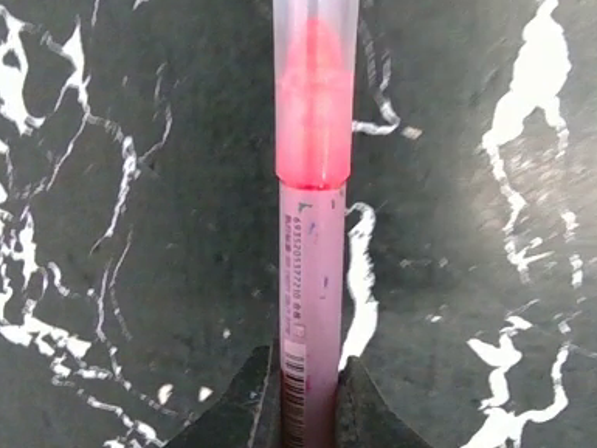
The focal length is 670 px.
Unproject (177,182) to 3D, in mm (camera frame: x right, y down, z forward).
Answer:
(-29, -10, 164)

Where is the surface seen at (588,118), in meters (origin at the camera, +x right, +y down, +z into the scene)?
(0.063, -0.023, 0.144)

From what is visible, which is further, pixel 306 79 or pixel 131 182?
pixel 131 182

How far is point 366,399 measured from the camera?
0.340ft

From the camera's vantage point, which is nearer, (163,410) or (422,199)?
(422,199)

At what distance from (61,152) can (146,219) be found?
1.01 inches

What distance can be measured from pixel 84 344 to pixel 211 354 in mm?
37

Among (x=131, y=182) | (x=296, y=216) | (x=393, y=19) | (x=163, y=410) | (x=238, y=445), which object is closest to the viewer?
(x=238, y=445)

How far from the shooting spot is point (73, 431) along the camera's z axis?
203mm

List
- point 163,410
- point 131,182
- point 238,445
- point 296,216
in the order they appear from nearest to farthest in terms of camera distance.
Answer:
point 238,445, point 296,216, point 131,182, point 163,410

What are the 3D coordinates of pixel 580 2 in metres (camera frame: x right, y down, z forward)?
(0.057, -0.044, 0.136)

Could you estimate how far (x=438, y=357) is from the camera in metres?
0.174

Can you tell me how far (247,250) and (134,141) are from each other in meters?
0.038

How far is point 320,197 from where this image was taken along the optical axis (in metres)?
0.106

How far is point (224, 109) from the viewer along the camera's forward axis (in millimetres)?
155

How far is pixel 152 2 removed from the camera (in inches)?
5.84

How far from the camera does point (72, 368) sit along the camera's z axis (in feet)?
0.631

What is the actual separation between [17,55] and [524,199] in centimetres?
12.1

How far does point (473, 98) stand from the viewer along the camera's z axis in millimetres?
146

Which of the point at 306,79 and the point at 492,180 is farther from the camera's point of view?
the point at 492,180

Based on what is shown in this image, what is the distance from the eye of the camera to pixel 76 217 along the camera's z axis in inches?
6.78

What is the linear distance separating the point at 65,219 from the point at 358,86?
0.268ft

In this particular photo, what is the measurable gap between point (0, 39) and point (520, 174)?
0.122 m
